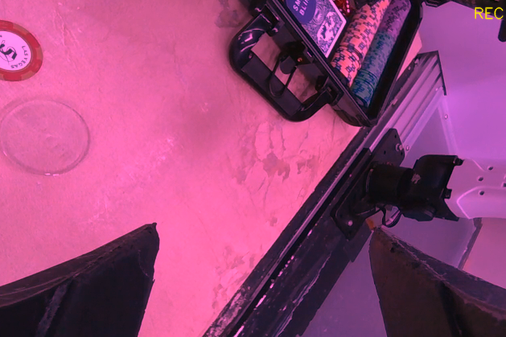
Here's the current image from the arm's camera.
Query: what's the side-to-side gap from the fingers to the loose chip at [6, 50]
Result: Left 0.183 m.
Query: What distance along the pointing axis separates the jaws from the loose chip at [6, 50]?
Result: Approximately 0.142 m.
